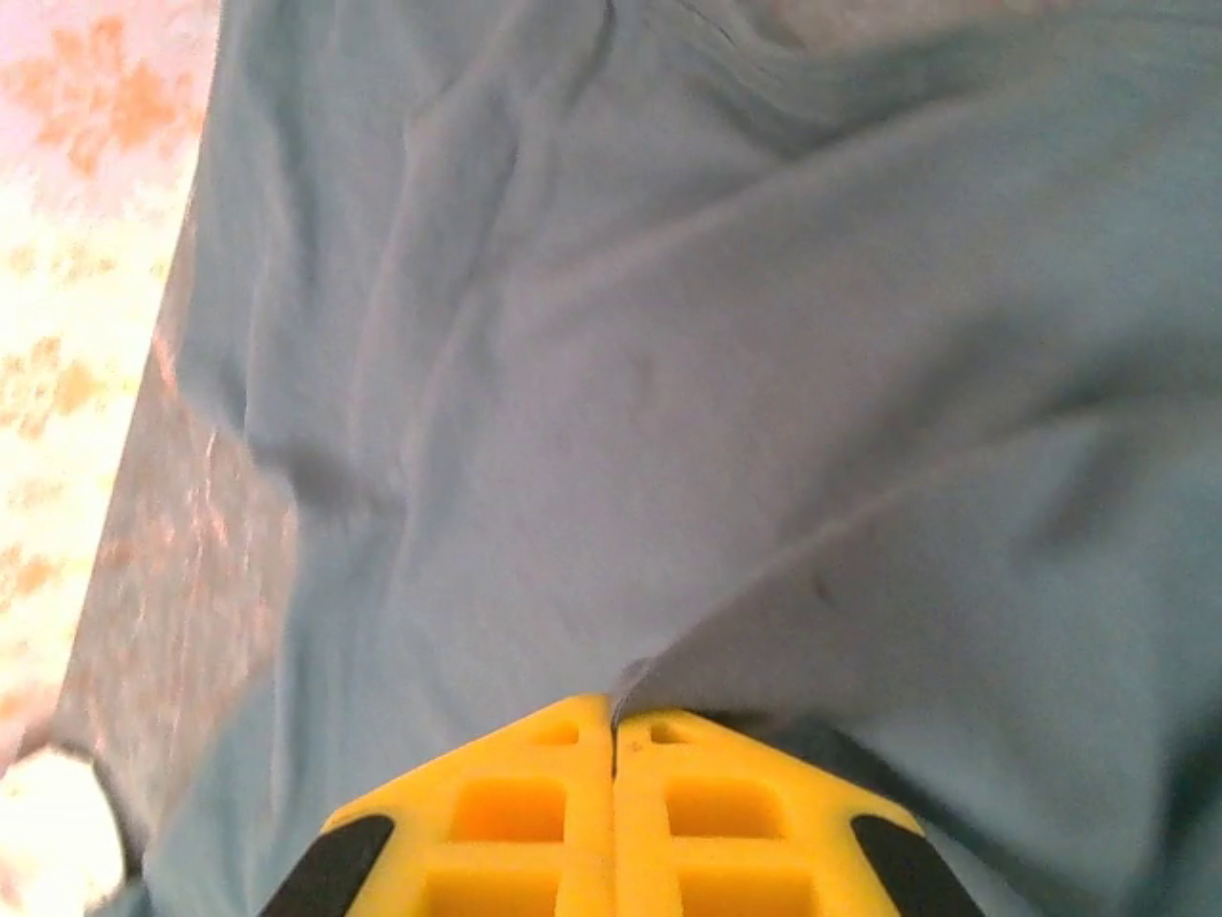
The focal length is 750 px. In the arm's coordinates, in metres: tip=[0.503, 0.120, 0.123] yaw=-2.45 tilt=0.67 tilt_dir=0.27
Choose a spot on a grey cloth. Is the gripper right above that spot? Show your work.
Grey cloth: at (659, 339)
Going straight down, the gripper lands at: (810, 584)
Error right in the picture ≈ -0.059 m
Error up in the picture ≈ 0.043 m
Picture right, in the arm's axes = (cos(yaw), sin(yaw)) = (cos(-2.45), sin(-2.45)) = (-0.770, -0.638)
Picture up, in the arm's axes = (-sin(yaw), cos(yaw)) = (0.638, -0.770)
Move = error right × picture right + error up × picture up = -0.059 × (-0.770, -0.638) + 0.043 × (0.638, -0.770) = (0.073, 0.005) m
New position = tip + move = (0.503, 0.120) + (0.073, 0.005) = (0.576, 0.125) m
Length of the move = √(0.073² + 0.005²) = 0.073 m
Lined up (within 0.02 m)? 0.073 ≥ 0.02, so no
